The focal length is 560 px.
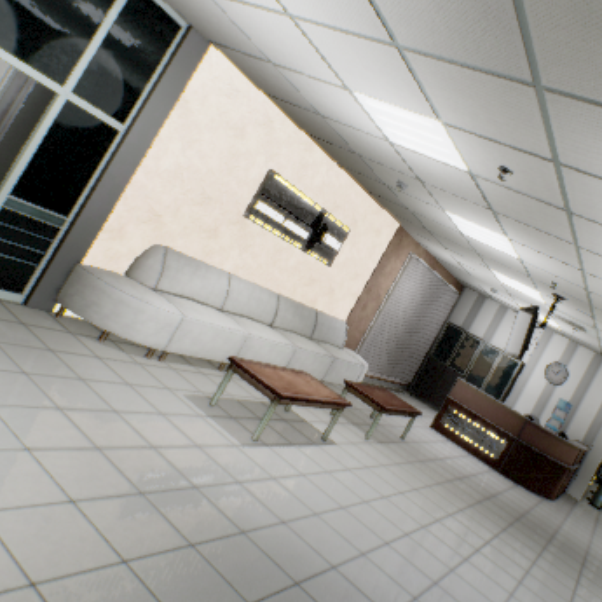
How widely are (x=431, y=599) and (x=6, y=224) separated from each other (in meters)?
4.93

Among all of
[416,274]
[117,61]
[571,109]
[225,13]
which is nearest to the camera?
[571,109]

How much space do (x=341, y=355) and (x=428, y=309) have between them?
4.53 metres

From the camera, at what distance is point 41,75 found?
5.11 meters

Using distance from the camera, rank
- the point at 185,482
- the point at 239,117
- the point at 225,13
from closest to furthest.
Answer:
the point at 185,482
the point at 225,13
the point at 239,117

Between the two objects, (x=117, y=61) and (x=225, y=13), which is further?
(x=117, y=61)

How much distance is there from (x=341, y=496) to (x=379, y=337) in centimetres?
709

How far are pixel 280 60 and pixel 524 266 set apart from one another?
4.85m

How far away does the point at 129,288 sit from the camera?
20.0 ft

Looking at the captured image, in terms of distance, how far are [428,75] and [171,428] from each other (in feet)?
11.4

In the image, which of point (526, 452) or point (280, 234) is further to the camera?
point (526, 452)

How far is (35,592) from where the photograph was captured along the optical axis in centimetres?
261

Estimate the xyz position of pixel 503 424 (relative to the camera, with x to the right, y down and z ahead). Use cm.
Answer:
(402, 242, 1072)

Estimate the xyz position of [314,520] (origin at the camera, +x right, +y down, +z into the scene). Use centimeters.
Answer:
(14, 174, 460)

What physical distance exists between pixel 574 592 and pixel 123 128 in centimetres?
702

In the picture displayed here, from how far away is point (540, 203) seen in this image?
15.9ft

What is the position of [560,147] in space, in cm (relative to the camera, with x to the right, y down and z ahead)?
(177, -105, 352)

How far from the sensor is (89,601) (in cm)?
271

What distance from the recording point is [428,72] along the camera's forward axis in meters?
3.61

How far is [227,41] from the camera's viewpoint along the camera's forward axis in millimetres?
5561

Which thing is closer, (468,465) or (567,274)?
(567,274)

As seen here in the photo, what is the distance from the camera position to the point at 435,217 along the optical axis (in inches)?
321

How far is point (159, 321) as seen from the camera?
245 inches
